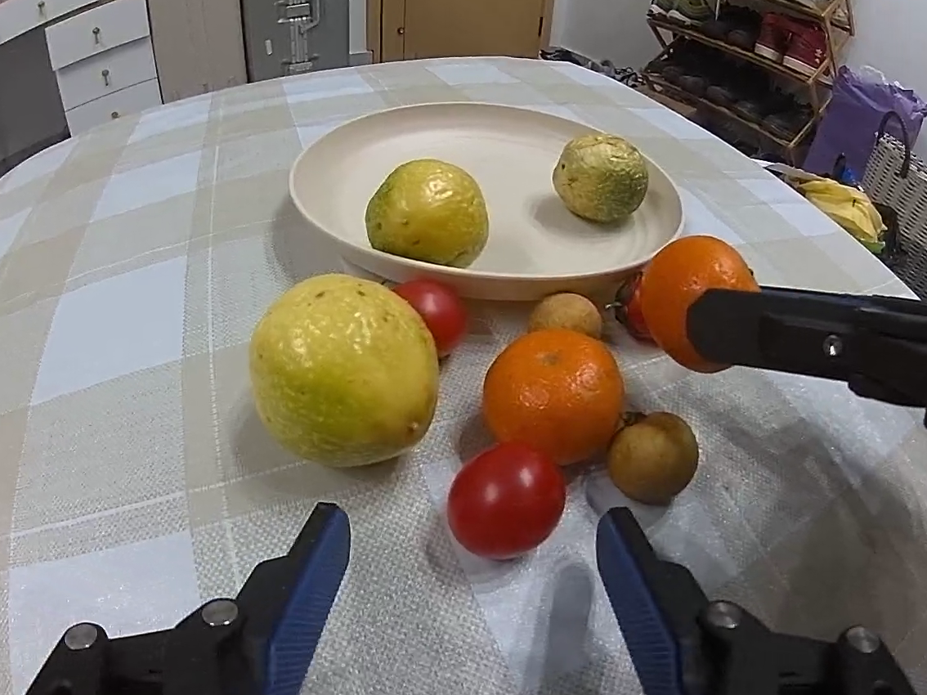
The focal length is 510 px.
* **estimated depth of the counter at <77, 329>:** 177 mm
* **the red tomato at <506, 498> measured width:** 28 mm
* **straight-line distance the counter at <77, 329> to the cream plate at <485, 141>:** 259 mm
